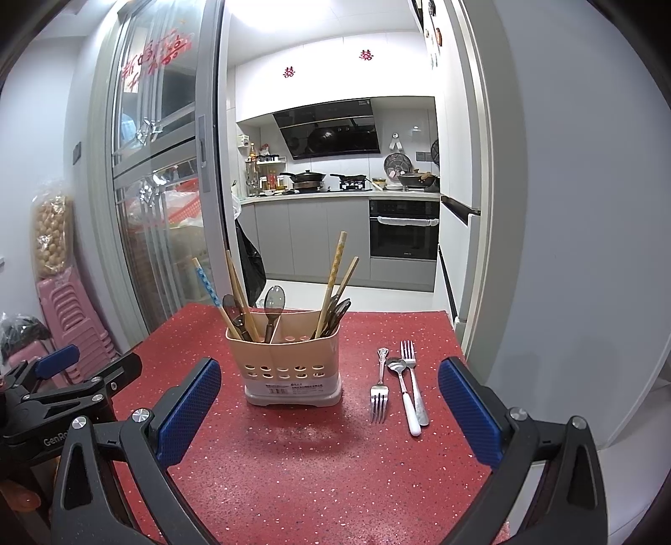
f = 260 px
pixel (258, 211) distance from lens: 2.21m
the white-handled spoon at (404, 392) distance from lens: 0.38m
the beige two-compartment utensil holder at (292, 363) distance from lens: 0.34m
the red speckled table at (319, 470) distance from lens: 0.27m
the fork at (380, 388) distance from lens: 0.37m
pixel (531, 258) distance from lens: 0.36m
